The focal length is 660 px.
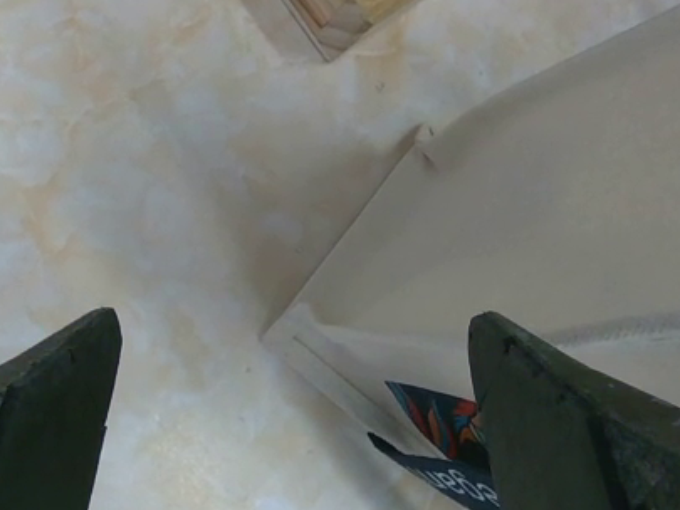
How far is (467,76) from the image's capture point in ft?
1.24

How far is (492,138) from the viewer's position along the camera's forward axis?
0.28 m

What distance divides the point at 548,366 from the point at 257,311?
0.22 metres

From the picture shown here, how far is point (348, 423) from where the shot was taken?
331 millimetres

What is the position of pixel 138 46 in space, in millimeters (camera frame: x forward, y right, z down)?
(305, -96, -100)

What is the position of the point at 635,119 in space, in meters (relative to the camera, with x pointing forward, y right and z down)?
(0.203, 0.089, -0.041)

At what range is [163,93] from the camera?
0.31m

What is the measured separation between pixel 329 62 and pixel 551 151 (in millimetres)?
148

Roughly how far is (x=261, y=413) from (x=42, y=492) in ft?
0.70

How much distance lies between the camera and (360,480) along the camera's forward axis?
331 mm

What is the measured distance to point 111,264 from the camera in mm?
292

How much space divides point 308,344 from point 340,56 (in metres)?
0.15

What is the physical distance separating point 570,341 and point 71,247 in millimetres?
222

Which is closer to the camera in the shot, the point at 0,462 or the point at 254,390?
the point at 0,462

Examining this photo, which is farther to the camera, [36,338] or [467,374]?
[36,338]

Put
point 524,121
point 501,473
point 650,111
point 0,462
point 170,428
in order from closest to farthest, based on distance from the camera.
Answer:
point 0,462, point 501,473, point 650,111, point 524,121, point 170,428

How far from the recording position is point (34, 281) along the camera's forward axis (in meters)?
0.28

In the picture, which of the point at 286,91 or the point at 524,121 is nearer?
the point at 524,121

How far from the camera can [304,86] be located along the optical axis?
1.107 feet

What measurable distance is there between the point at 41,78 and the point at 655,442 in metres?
0.29

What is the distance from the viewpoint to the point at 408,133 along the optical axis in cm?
35.9

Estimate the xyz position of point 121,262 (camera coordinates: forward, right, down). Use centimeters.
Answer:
(29.4, -10.0, 0.3)

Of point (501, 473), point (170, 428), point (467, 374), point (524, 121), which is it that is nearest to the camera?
point (501, 473)
